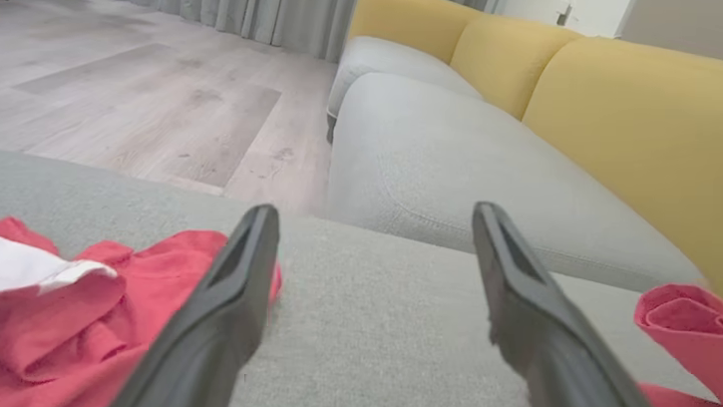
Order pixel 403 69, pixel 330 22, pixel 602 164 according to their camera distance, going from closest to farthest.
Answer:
pixel 602 164 → pixel 403 69 → pixel 330 22

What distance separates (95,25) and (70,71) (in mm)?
933

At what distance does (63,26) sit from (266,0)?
1.511 metres

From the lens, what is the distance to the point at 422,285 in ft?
1.239

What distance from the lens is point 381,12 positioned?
2718 millimetres

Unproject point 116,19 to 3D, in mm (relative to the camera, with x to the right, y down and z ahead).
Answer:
(-1413, -1062, 2765)

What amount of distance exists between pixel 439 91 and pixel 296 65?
5.984 feet

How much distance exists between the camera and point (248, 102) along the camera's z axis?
6.710 feet

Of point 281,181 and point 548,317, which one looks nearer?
point 548,317

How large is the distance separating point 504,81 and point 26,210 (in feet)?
5.928

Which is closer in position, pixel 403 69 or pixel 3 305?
pixel 3 305

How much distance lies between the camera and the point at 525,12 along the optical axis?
270.0cm

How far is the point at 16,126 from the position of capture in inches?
48.74

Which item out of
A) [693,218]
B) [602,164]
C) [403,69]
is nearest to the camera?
[693,218]

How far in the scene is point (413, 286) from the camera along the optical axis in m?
0.373

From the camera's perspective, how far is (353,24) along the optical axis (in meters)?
2.801

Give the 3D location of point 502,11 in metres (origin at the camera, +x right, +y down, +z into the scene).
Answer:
(0.925, -1.263, 3.120)

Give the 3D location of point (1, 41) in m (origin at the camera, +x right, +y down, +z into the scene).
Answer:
(-1.364, -0.614, 1.806)

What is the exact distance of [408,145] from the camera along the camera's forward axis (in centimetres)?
84.2

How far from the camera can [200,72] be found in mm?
2238

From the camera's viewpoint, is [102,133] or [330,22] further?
[330,22]

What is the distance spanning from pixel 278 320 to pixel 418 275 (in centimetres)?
13.9

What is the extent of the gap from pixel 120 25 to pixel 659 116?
2.688 metres
